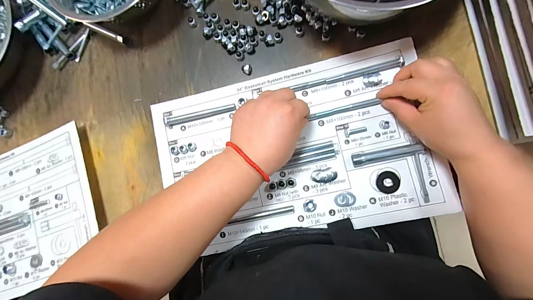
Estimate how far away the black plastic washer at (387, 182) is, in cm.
32.4
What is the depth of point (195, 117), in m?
0.361
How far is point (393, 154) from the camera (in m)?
0.316
